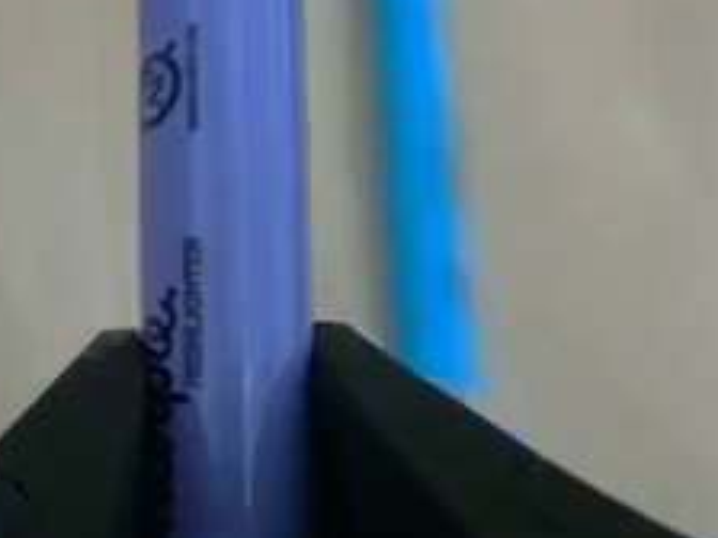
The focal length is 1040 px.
### Say how far the spot at column 334, row 251 is from the spot at column 652, row 180. Report lengths in millimeters.
Approx. 95 mm

### How far away from the viewer does the spot at column 49, row 497 sit (millimeters)?
Approx. 67 mm

### In this image, which is closer: the spot at column 97, row 440 or the spot at column 334, row 251?
The spot at column 97, row 440

### Which is nearer to the camera, would you say: the spot at column 318, row 453 or the spot at column 655, row 107?
The spot at column 318, row 453

### I want to know how far the spot at column 652, row 180 is from the camera. Report lengths in millimeters.
Approx. 295 mm

